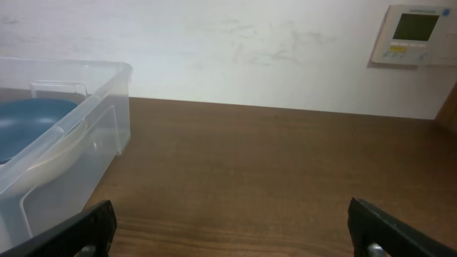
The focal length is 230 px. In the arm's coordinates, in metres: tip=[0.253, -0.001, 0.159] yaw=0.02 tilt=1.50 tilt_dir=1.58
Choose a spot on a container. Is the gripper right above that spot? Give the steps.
Container: at (51, 175)
Spot straight below the gripper: below the image
Error right in the image ≈ -0.164 m
Error up in the image ≈ 0.105 m
Image right, in the arm's axes = (cos(yaw), sin(yaw)) = (cos(0.02), sin(0.02)) = (1.000, 0.020)
Image up, in the arm's axes = (-sin(yaw), cos(yaw)) = (-0.020, 1.000)
Move = error right × image right + error up × image up = -0.164 × (1.000, 0.020) + 0.105 × (-0.020, 1.000) = (-0.166, 0.102) m
Goal = tip + move = (0.253, -0.001) + (-0.166, 0.102) = (0.087, 0.101) m
Distance to move = √((-0.166)² + 0.102²) = 0.195 m
Lined up (within 0.02 m)? 0.195 ≥ 0.02, so no
